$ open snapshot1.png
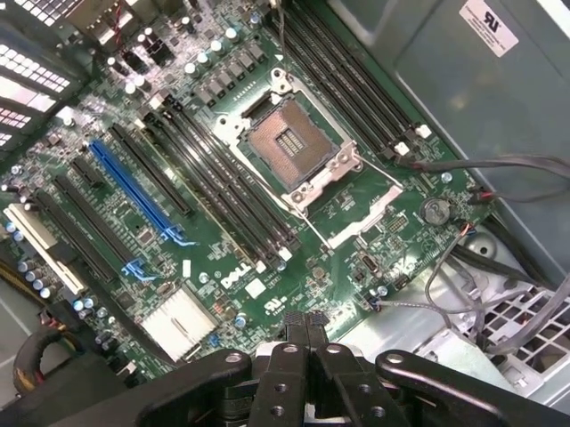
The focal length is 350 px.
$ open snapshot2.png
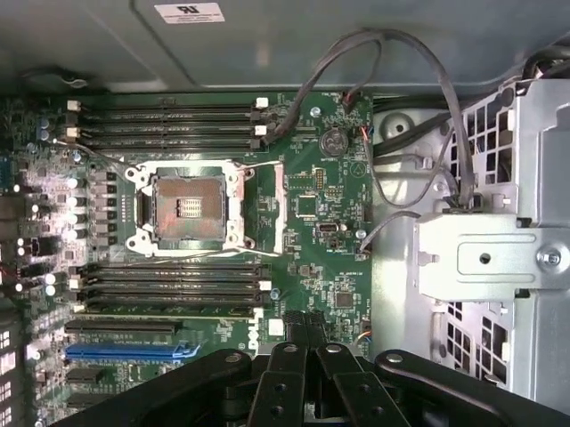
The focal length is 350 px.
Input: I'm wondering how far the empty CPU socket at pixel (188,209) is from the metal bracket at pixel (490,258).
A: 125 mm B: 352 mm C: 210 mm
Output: C: 210 mm
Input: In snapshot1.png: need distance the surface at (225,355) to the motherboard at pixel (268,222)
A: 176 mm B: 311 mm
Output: A: 176 mm
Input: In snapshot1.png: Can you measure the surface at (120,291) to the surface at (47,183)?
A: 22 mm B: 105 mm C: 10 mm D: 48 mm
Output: B: 105 mm
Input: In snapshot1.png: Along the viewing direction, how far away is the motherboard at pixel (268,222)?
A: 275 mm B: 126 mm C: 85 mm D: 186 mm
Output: A: 275 mm
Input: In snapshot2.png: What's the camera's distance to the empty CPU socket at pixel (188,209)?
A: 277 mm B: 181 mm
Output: A: 277 mm
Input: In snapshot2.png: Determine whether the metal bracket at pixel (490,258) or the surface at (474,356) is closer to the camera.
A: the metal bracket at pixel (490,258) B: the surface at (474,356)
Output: A: the metal bracket at pixel (490,258)
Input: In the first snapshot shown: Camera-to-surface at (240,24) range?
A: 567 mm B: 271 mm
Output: B: 271 mm
